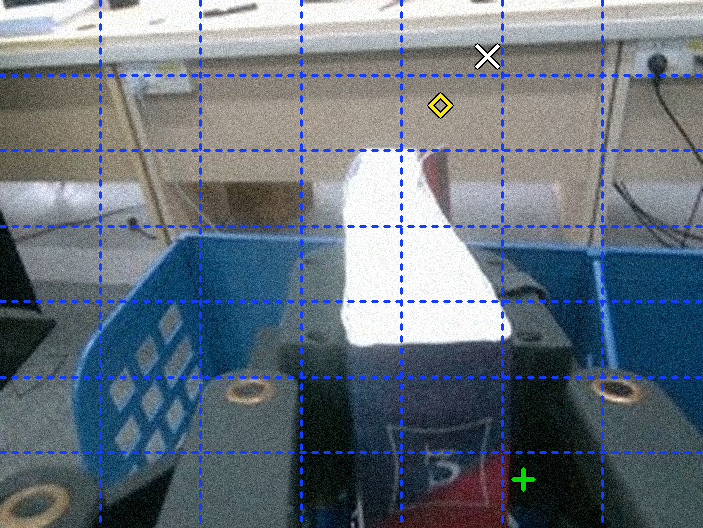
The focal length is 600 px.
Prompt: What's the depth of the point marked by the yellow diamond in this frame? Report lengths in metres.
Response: about 1.39 m

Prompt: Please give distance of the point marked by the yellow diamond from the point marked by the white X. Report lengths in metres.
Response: about 0.15 m

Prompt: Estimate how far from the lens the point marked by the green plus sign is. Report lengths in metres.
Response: about 0.08 m

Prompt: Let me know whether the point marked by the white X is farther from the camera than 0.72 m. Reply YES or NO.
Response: YES

